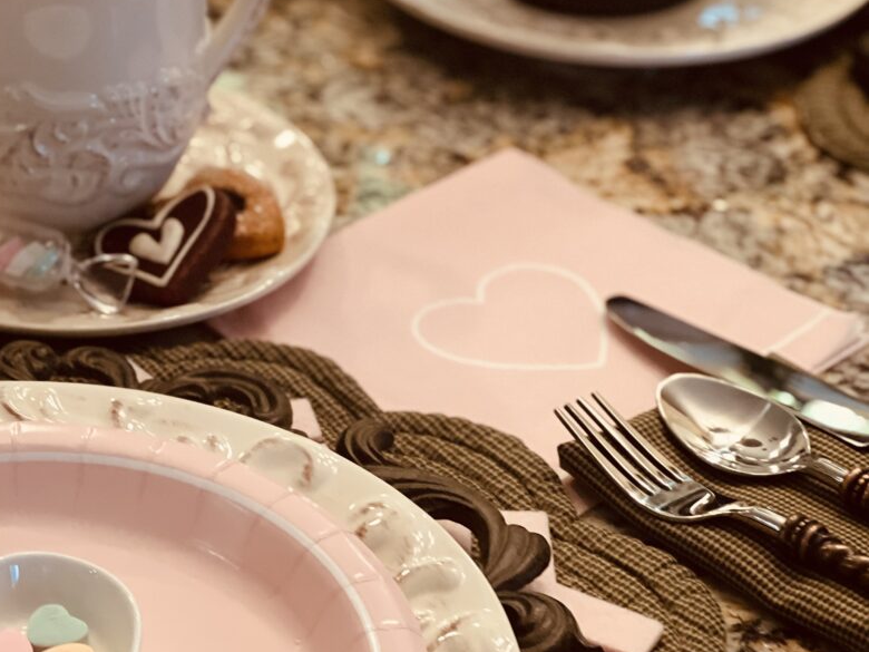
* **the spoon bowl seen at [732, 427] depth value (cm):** 65.3
